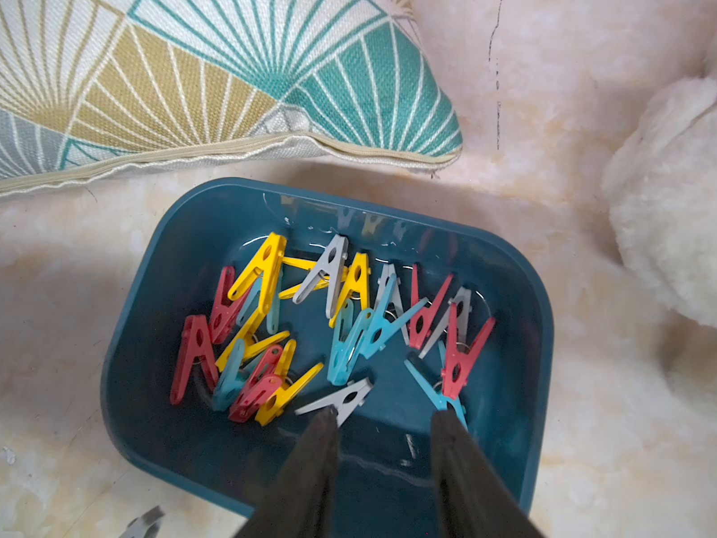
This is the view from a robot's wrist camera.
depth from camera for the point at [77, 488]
9.9 inches from the camera.
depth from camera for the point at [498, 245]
6.4 inches from the camera.
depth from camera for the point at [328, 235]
9.4 inches from the camera.
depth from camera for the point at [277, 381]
8.2 inches from the camera.
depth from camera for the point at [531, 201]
9.0 inches from the camera.
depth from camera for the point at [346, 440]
8.6 inches from the camera.
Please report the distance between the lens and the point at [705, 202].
Looks like 4.8 inches.
